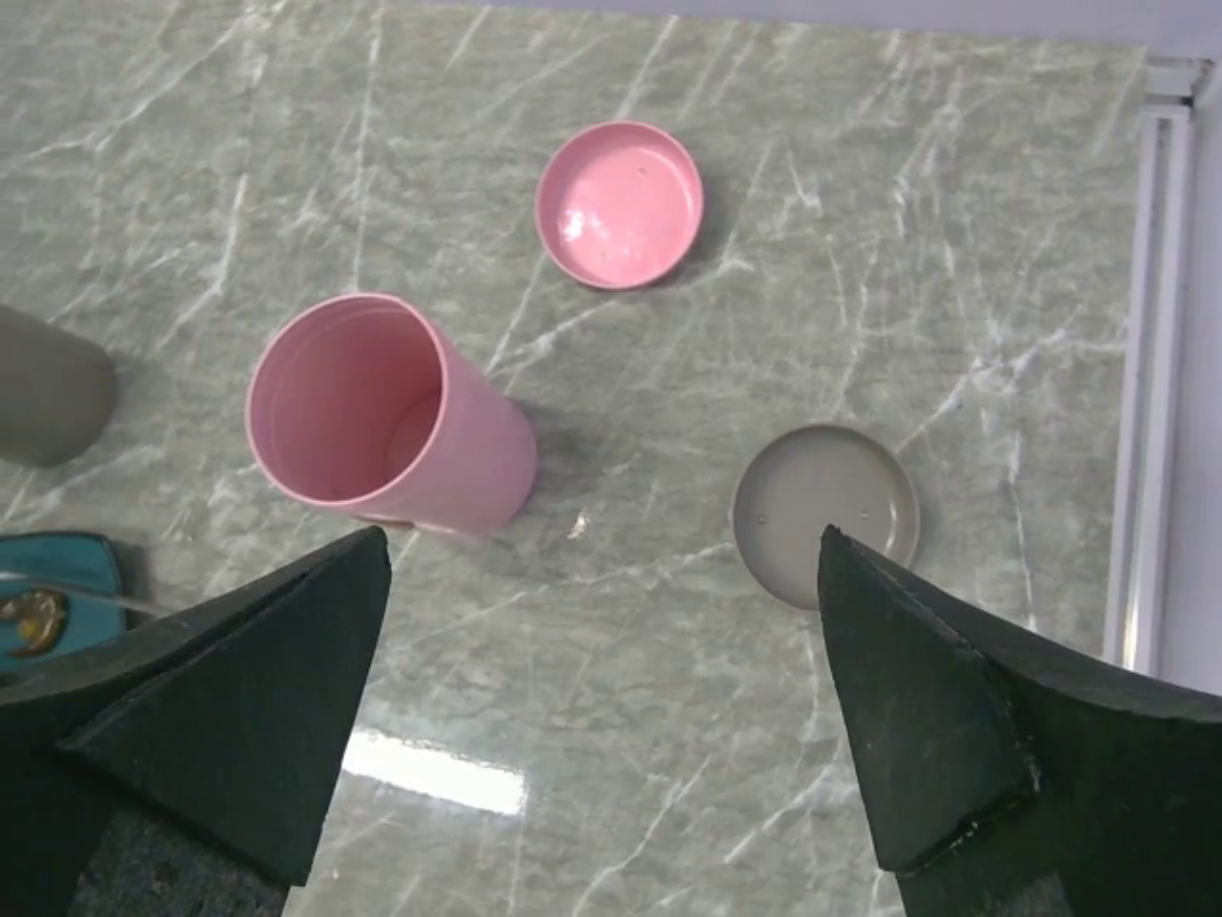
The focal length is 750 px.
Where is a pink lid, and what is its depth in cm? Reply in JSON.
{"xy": [621, 195], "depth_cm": 52.0}
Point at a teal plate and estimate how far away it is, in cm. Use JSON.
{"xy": [73, 558], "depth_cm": 51.3}
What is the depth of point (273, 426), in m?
0.376
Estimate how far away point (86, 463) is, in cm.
55.1
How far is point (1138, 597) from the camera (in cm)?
43.7
